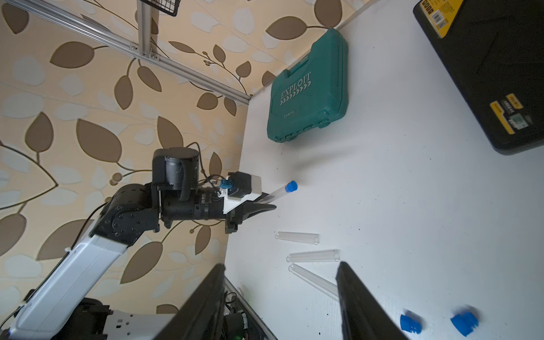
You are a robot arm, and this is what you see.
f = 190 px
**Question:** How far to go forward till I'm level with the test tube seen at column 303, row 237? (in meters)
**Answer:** about 0.256 m

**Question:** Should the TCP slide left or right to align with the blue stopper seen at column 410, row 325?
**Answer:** right

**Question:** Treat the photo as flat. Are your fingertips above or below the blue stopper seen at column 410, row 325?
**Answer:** above

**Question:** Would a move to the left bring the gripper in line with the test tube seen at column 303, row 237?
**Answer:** no

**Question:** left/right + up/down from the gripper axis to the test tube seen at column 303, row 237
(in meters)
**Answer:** right by 0.058 m, down by 0.239 m

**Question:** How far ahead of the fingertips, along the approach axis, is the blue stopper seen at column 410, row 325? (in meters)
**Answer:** about 0.072 m

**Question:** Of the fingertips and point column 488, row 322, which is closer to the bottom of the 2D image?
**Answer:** point column 488, row 322

